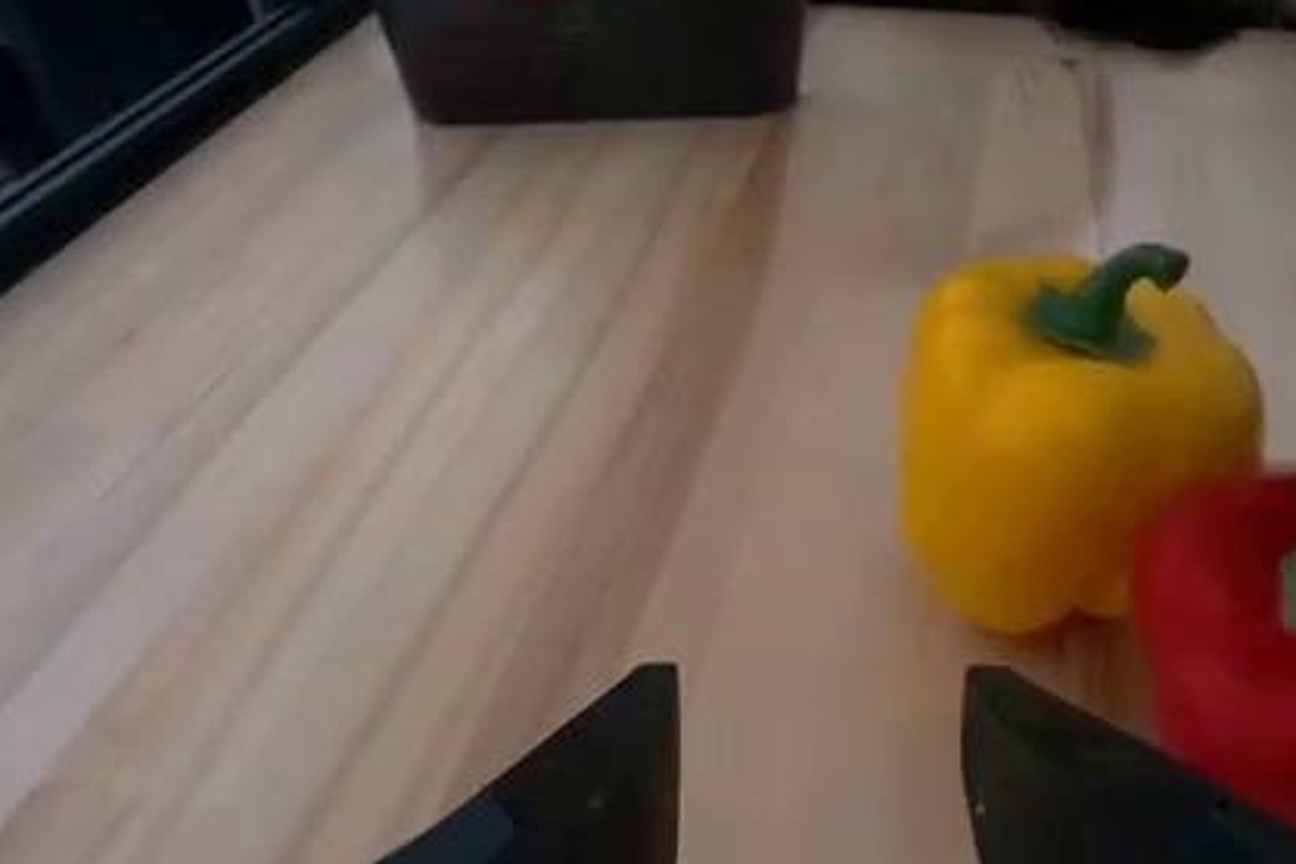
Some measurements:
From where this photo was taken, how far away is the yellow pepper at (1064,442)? 19.1 cm.
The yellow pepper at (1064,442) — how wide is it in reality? 7.1 cm.
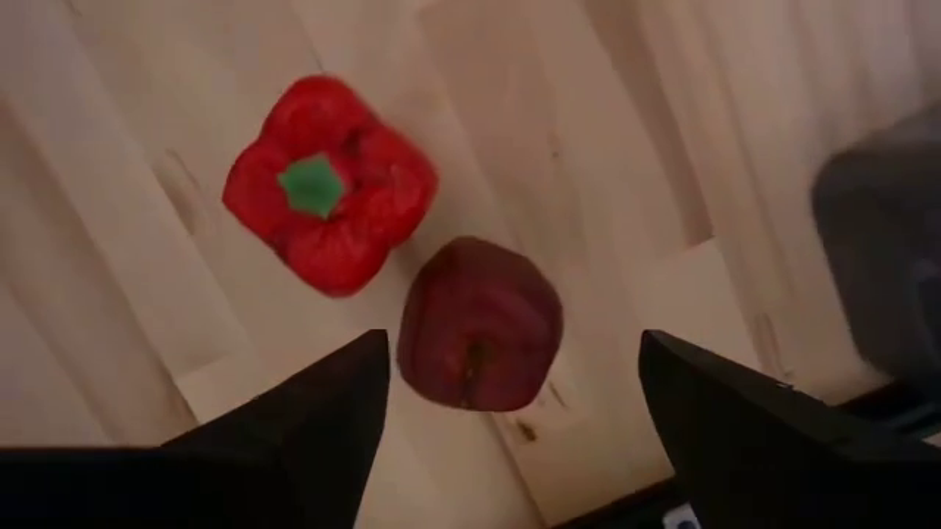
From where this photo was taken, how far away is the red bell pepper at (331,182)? 15.3 cm.
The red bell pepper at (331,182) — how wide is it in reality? 5.7 cm.
